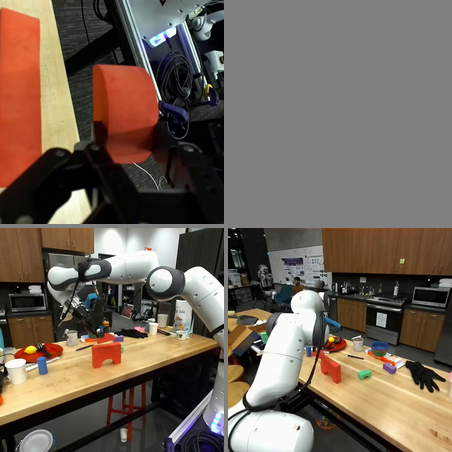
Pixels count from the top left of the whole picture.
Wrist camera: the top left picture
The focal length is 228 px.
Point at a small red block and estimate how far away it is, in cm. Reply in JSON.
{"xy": [129, 103], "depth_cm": 15.7}
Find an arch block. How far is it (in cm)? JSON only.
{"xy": [18, 99], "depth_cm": 19.4}
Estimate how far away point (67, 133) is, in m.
0.349
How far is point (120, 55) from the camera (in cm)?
203.6
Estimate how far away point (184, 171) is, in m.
0.103
